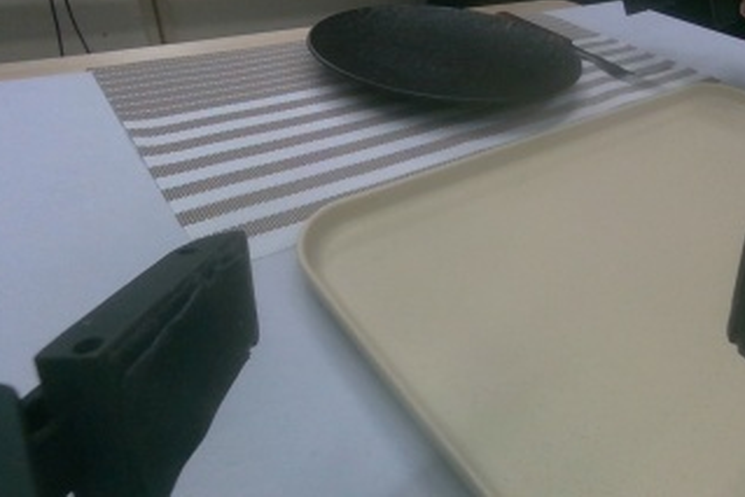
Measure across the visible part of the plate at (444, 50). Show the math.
True span: about 20.3 cm
Opposite edges: (307, 42), (579, 67)
Span in pixels = sqrt((579 - 307)^2 + (67 - 42)^2) = 273 px
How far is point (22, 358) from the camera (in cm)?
16.9
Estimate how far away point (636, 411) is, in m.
0.172
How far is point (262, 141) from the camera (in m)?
0.295
